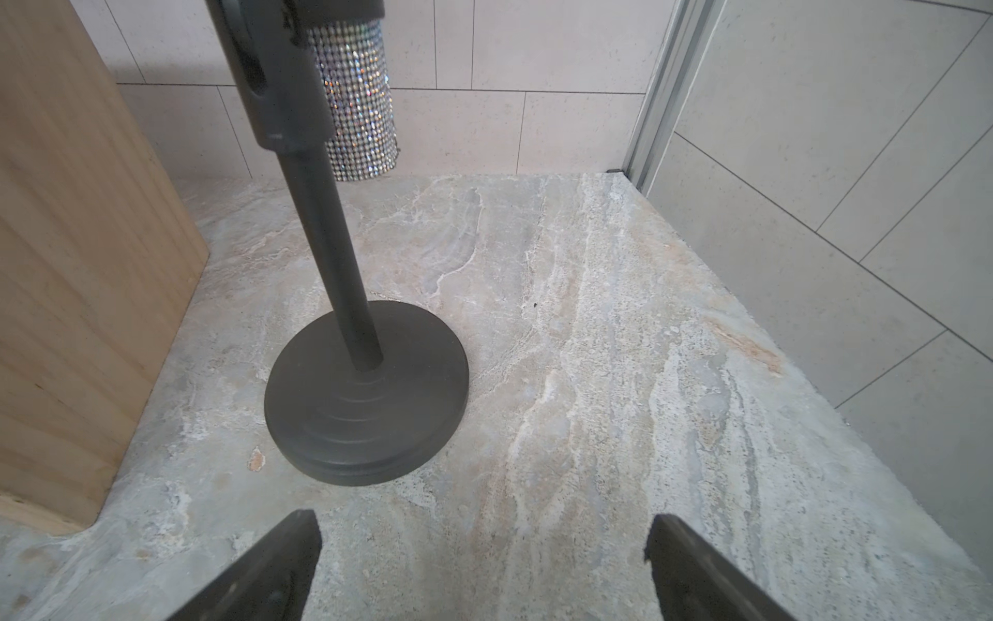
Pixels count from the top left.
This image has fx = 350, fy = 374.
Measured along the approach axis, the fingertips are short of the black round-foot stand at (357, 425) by 7.6 cm.
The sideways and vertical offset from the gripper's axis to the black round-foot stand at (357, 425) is 6.5 cm left and 3.4 cm down.
